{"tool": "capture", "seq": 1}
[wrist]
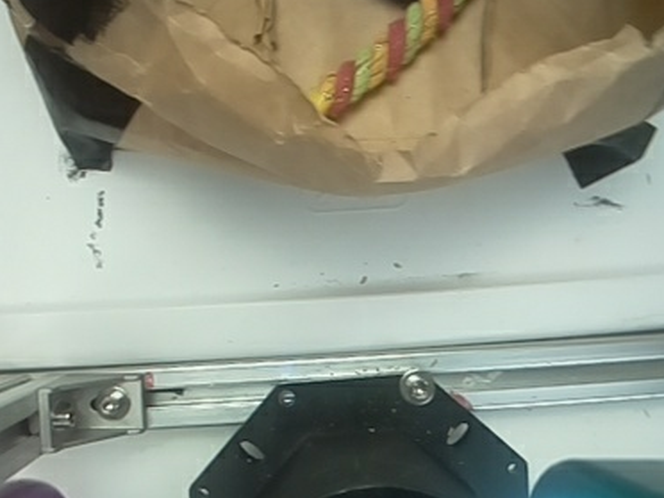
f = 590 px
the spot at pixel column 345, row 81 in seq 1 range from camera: 28 centimetres.
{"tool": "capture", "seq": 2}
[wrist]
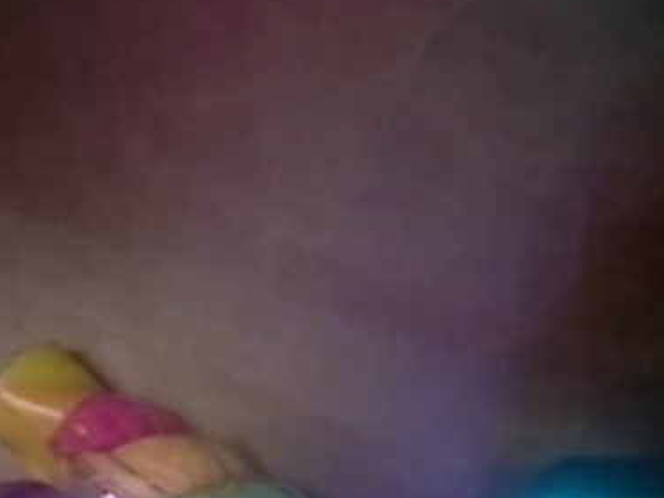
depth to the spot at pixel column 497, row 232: 10 centimetres.
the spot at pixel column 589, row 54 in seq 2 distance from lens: 9 centimetres.
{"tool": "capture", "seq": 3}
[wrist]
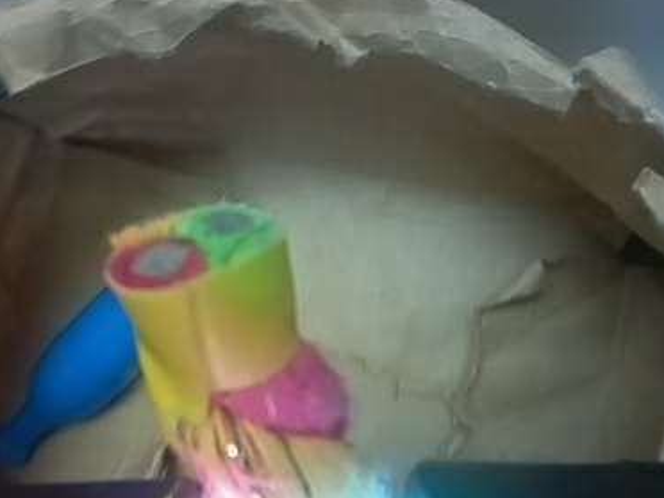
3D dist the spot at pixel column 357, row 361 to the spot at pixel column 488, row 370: 5 centimetres.
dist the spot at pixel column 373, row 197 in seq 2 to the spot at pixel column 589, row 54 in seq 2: 4 centimetres.
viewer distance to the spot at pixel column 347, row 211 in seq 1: 28 centimetres.
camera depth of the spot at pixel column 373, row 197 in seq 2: 10 centimetres.
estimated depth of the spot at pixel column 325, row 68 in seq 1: 28 centimetres.
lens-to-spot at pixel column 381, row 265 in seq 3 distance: 23 centimetres.
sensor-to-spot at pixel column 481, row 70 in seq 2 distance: 9 centimetres.
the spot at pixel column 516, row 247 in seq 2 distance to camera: 10 centimetres.
